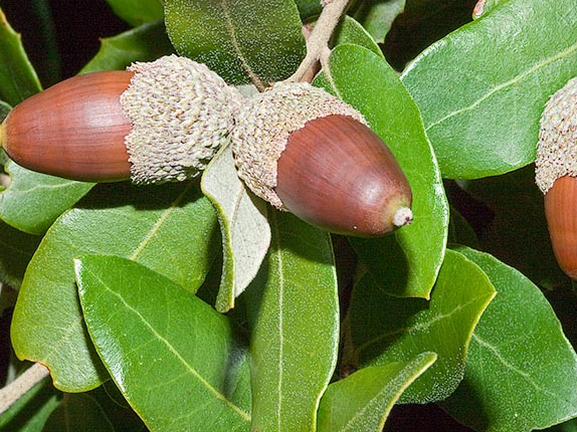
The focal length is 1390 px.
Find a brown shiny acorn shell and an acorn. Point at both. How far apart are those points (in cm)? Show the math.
Brown shiny acorn shell: at (342, 178), depth ≈ 17.7 cm
Acorn: at (124, 124), depth ≈ 19.1 cm
Gap across the image ≈ 3.1 cm
Depth gap = 19.1 − 17.7 = 1.4 cm
Total distance = √(gap across the image² + depth gap²) = √(3.1² + 1.4²) = 3.4 cm
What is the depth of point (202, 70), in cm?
19.6
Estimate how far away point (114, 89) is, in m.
0.19
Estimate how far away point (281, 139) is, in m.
0.18
